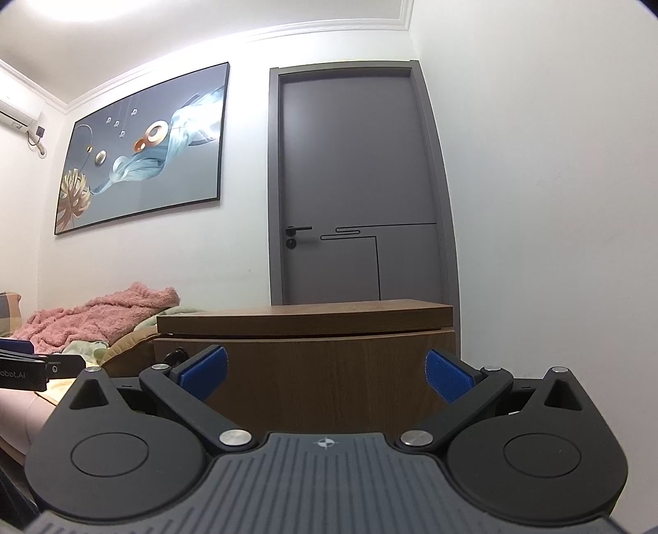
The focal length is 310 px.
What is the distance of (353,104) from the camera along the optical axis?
5.212 ft

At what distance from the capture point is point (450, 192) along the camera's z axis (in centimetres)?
143.8

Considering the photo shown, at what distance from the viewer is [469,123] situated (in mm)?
1051

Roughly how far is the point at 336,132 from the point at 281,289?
912 millimetres

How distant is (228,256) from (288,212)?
1.267 feet

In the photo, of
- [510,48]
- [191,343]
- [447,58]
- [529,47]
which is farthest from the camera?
[447,58]

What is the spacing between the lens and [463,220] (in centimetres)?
130.2

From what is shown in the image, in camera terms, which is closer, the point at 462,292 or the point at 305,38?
the point at 462,292

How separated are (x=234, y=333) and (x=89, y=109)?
8.604 feet

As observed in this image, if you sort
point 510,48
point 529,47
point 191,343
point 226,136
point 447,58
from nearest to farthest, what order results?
1. point 191,343
2. point 529,47
3. point 510,48
4. point 447,58
5. point 226,136

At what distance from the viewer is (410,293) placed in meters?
1.529

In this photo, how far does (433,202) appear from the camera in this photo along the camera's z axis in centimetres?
153.9

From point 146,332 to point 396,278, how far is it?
129.9 cm

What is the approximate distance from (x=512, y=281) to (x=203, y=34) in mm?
2335

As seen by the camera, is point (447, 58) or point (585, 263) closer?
point (585, 263)

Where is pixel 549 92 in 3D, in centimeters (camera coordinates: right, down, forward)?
(55.4, -46.1, 52.1)

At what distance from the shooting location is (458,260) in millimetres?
1436

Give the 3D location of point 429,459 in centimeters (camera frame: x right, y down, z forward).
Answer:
(1.9, 3.5, 4.8)

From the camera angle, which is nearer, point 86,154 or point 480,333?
point 480,333

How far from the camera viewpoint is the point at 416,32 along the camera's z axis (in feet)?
4.618

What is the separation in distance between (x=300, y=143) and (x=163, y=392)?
5.589 feet

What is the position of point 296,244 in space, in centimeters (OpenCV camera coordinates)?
(-16.7, -16.0, 156.7)

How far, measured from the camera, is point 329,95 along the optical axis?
5.240ft
